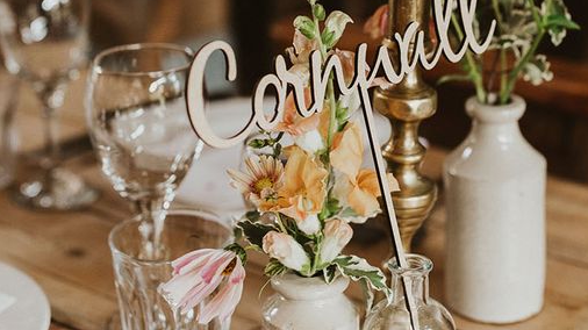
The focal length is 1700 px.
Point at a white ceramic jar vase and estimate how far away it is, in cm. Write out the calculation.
Position in the image: (495, 220)
Opposite edges: (495, 106), (495, 322)
Span in the image = 322 - 106 = 216 px
True span ≈ 14.5 cm
Distance from the camera = focal length * true span / span in the image = 1700 * 14.5 / 216 = 114.1 cm
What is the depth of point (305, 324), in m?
1.01
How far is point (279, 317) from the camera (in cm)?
102.0
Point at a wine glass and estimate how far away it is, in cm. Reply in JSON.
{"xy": [47, 63], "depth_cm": 142.1}
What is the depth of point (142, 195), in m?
1.23
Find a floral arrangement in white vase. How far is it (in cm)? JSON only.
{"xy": [523, 18], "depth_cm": 110.8}
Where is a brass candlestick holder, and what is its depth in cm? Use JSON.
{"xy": [406, 134], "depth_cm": 108.2}
